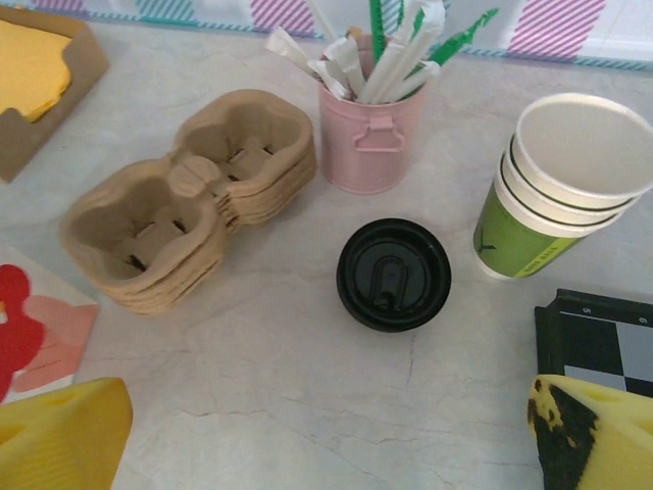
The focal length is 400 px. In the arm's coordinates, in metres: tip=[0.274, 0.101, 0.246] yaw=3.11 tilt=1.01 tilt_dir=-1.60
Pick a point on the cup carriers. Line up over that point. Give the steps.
Cup carriers: pixel (189, 194)
Spot straight below the gripper: (327, 462)
Error right in the picture ≈ -0.106 m
Error up in the picture ≈ 0.178 m
Picture right, in the arm's axes = (cos(yaw), sin(yaw)) = (cos(3.11), sin(3.11)) = (-1.000, 0.032)
Picture up, in the arm's axes = (-sin(yaw), cos(yaw)) = (-0.032, -1.000)
Move = error right × picture right + error up × picture up = -0.106 × (-1.000, 0.032) + 0.178 × (-0.032, -1.000) = (0.100, -0.181) m
New position = tip + move = (0.274, 0.101) + (0.100, -0.181) = (0.374, -0.080) m
Distance to move = √(0.100² + (-0.181)²) = 0.207 m
Lined up already (within 0.02 m)? 0.207 ≥ 0.02, so no
